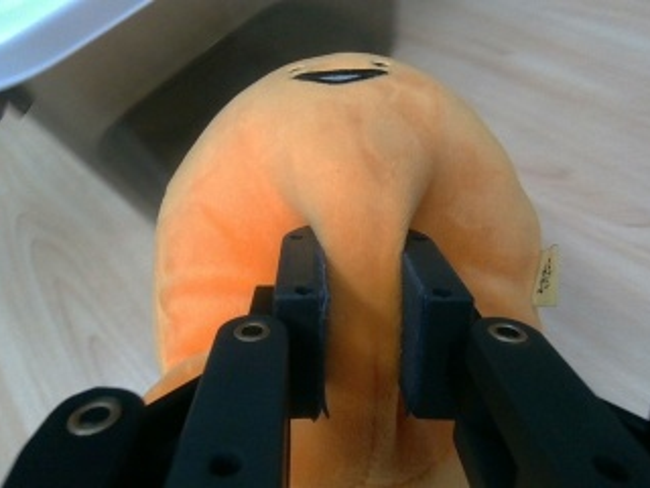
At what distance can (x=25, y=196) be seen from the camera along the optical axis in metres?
0.287

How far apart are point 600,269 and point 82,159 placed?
1.013 feet

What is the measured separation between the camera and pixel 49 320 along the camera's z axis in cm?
23.3

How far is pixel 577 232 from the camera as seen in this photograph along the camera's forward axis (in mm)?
203

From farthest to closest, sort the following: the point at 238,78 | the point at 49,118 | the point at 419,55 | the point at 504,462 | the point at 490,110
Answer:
the point at 49,118 → the point at 238,78 → the point at 419,55 → the point at 490,110 → the point at 504,462

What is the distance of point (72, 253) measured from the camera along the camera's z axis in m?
0.254

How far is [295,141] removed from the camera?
0.365 feet

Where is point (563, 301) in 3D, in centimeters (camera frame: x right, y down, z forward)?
(10.0, 2.4, 18.8)

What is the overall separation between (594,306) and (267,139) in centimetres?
15.4

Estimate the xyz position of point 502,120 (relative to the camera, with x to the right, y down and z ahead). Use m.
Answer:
(0.097, -0.067, 0.243)

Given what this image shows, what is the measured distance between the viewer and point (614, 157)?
0.219m

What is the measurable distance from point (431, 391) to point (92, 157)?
28.8cm

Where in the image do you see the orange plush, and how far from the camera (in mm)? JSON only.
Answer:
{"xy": [358, 173], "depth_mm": 102}

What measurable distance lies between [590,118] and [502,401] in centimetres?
22.4

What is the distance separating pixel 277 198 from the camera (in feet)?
0.371

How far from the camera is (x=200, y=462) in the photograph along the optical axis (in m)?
0.048

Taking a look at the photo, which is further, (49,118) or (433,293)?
(49,118)

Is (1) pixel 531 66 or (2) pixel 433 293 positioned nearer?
(2) pixel 433 293
